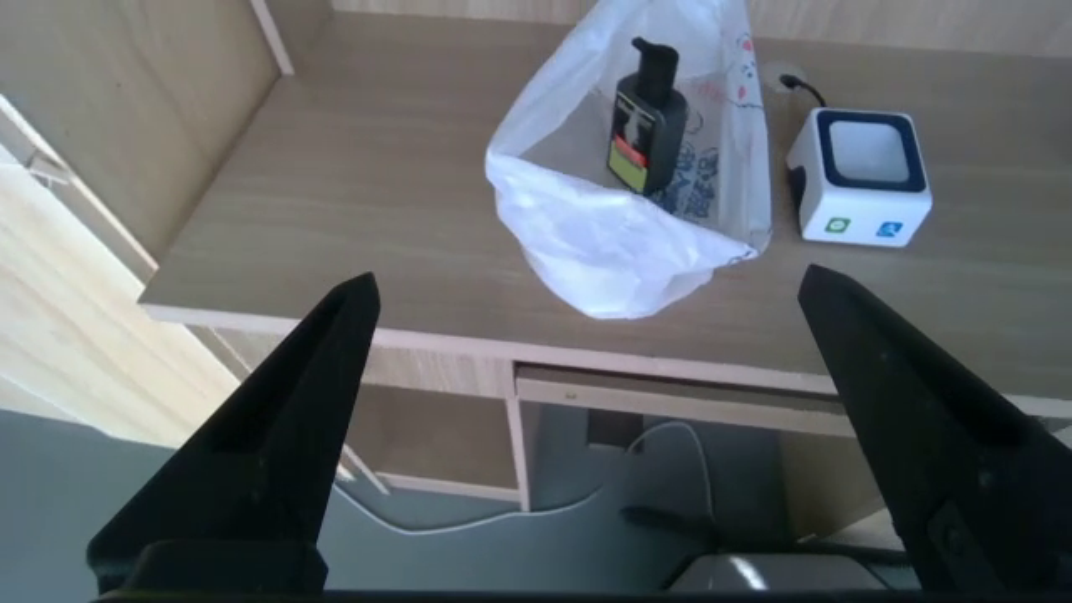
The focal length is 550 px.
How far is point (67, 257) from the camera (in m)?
0.500
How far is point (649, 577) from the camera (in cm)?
99.5
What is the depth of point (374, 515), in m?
1.048
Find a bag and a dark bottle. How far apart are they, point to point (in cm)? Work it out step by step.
Bag: pixel (623, 250), depth ≈ 38.8 cm
Dark bottle: pixel (649, 103), depth ≈ 45.9 cm
Offset across the image ≈ 13.5 cm
Depth offset = 45.9 - 38.8 = 7.1 cm
Distance = sqrt(offset across the image^2 + depth offset^2) = sqrt(13.5^2 + 7.1^2) = 15.3 cm
